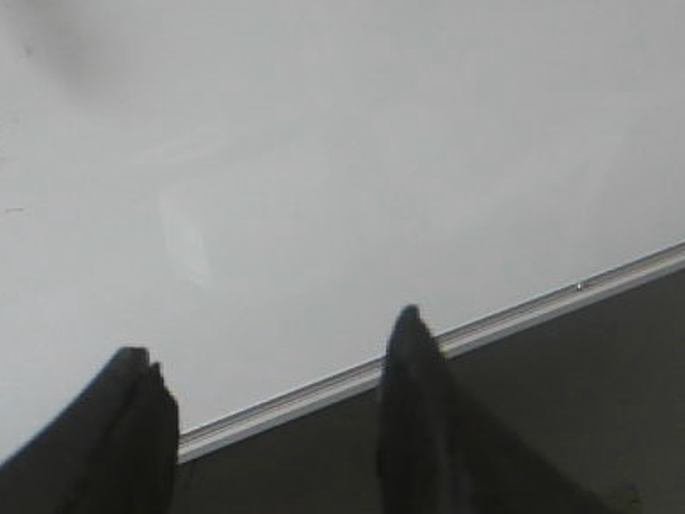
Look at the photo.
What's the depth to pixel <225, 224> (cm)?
39.4 cm
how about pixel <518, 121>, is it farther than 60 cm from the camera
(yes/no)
no
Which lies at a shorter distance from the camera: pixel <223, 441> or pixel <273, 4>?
pixel <273, 4>
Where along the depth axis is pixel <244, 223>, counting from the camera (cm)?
39.7 cm
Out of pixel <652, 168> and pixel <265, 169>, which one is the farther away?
pixel <652, 168>
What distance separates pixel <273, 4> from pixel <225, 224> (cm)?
10.3 cm
